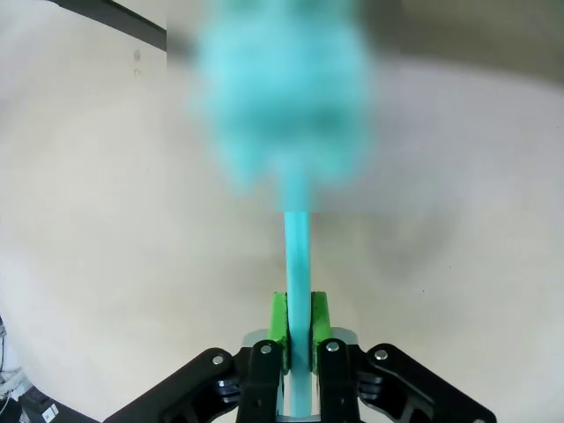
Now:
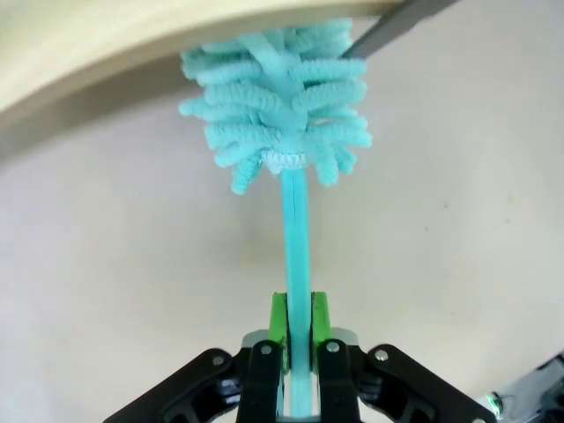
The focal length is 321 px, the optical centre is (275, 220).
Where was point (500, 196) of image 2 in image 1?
out of view
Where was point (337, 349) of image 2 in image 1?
on the gripper
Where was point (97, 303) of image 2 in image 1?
[488, 263]
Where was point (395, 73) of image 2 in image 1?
out of view
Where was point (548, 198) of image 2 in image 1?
out of view
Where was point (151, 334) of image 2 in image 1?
[529, 312]
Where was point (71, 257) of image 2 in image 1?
[485, 190]
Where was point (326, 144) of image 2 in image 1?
moved
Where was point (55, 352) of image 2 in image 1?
hidden
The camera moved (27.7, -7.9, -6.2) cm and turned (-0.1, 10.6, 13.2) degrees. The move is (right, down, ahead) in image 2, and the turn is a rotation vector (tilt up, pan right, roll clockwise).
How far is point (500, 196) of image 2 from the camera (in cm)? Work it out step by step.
Match in image 1: out of view, so can't triangulate
Depth by eye ≈ 22.1 cm
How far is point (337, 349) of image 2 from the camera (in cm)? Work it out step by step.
Match in image 1: it moves with the camera, so can't triangulate
Depth by eye ≈ 10.2 cm
